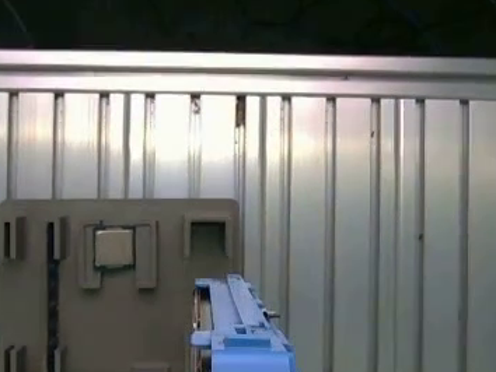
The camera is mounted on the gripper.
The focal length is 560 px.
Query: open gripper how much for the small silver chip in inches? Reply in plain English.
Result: Something like 1.3 inches.
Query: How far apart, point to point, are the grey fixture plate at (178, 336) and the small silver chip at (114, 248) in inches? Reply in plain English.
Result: Somewhere around 3.7 inches.
